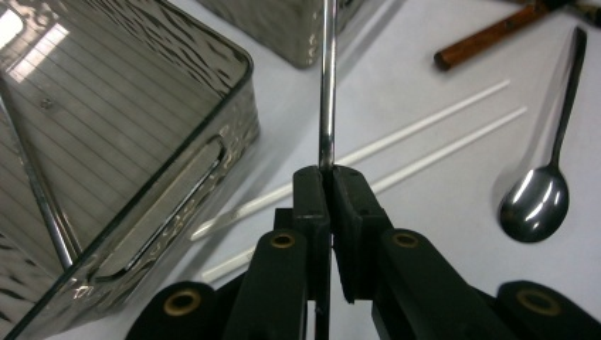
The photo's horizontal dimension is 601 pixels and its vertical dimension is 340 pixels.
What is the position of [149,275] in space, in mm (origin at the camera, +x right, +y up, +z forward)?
(-91, -63, 184)

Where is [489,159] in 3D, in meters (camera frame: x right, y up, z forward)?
(0.130, 0.008, 0.210)

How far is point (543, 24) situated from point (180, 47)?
0.272 m

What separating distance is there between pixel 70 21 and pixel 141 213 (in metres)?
0.189

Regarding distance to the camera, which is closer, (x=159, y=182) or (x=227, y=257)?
(x=159, y=182)

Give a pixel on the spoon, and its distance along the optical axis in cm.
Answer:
[533,201], 19.9 cm

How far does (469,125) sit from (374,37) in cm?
9.5

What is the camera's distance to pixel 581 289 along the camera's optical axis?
19.1cm

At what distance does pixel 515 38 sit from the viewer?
236 mm

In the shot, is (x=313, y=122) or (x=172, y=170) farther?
(x=313, y=122)

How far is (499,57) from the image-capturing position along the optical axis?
0.231 meters

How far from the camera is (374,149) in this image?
0.687 feet

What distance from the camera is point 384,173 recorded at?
206mm

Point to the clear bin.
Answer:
(128,142)

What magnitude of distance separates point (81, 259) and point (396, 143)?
184mm

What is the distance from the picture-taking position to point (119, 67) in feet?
0.713

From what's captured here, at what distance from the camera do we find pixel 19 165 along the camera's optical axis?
0.196 meters

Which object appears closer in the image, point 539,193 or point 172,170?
point 172,170

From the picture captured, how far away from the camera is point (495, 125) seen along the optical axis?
0.712 feet
